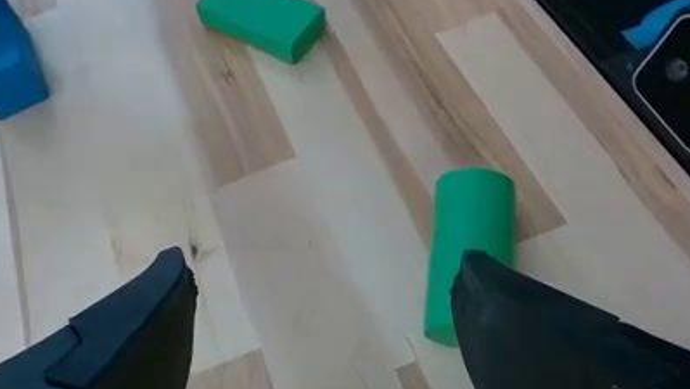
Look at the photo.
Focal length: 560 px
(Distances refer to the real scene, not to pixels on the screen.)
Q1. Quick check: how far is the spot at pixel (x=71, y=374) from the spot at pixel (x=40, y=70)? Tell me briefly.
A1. About 26.1 centimeters apart.

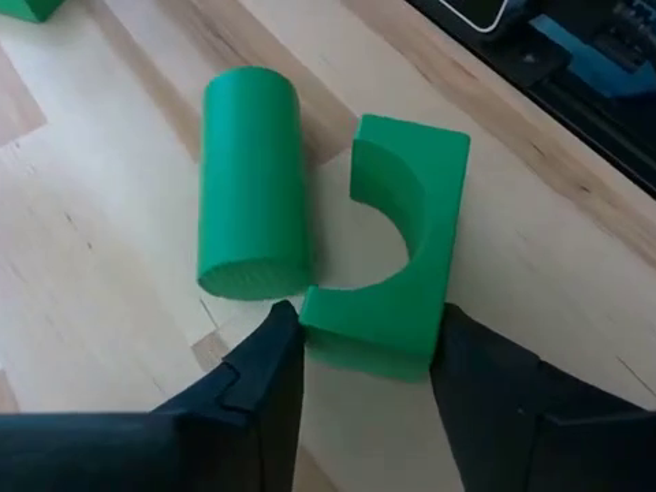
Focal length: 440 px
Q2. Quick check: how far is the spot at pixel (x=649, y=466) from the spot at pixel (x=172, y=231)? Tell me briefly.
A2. About 12.4 centimeters apart.

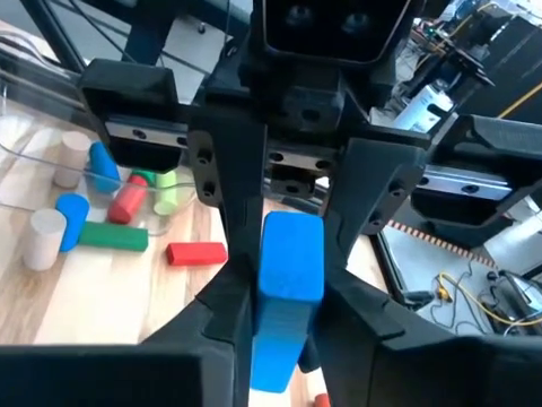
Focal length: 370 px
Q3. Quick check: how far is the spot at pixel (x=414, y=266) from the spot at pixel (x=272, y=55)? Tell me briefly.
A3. About 269.2 centimeters apart.

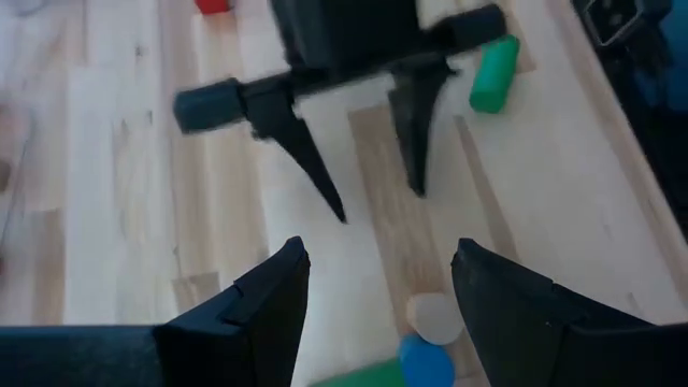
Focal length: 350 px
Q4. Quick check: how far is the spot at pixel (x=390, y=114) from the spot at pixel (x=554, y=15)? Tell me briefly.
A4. About 18.5 centimeters apart.

